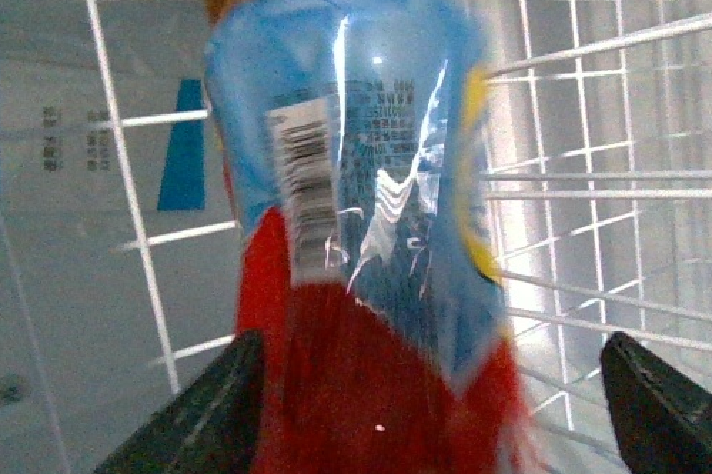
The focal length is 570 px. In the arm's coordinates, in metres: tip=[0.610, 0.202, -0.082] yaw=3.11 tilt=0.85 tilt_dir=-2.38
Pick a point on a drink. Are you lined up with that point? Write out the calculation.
Drink: pixel (356, 260)
Spot straight below the gripper: (427, 351)
Gap right in the image ~ -0.011 m
Gap up in the image ~ 0.016 m
Image right, in the arm's axes = (cos(yaw), sin(yaw)) = (cos(3.11), sin(3.11)) = (-1.000, 0.032)
Image up, in the arm's axes = (-sin(yaw), cos(yaw)) = (-0.032, -1.000)
Move = gap right * image right + gap up * image up = -0.011 * (-1.000, 0.032) + 0.016 * (-0.032, -1.000) = (0.010, -0.016) m
Target = tip + move = (0.610, 0.202) + (0.010, -0.016) = (0.620, 0.186) m
Distance to move = sqrt(0.010**2 + (-0.016)**2) = 0.019 m
Lined up (within 0.02 m)? 0.019 < 0.02, so yes
